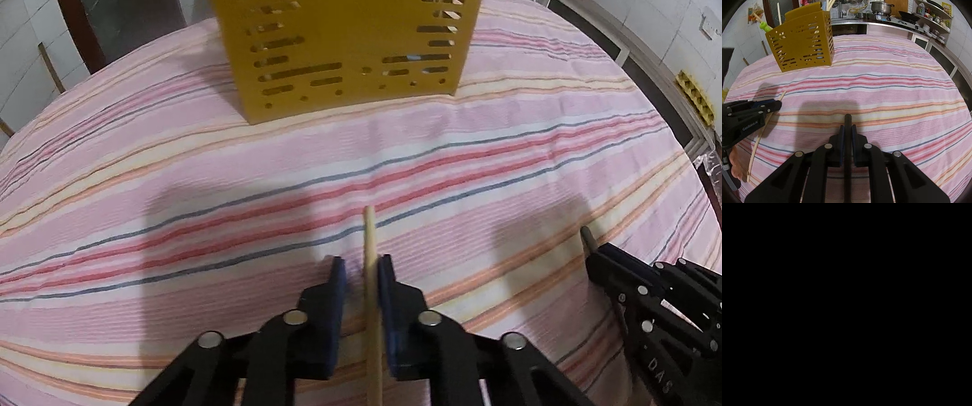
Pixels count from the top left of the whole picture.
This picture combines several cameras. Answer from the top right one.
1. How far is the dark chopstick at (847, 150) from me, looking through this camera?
around 10.3 cm
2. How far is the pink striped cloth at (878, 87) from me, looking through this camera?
around 16.1 cm
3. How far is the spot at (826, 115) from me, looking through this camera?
around 13.6 cm
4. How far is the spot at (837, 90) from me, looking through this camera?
around 16.2 cm
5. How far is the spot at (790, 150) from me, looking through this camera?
around 10.6 cm
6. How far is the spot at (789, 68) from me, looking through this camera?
around 21.3 cm
